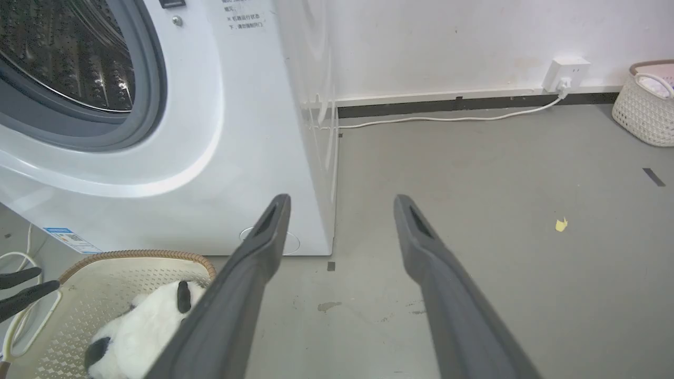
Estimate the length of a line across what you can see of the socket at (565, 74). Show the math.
Actual size ≈ 10.1 cm
Edges: (549, 67), (580, 82)
Apparent size = √((580 - 549)² + (82 - 67)²) = 34 px
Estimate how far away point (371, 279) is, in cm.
51.4
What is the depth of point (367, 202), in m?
0.648
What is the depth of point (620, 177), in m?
0.604
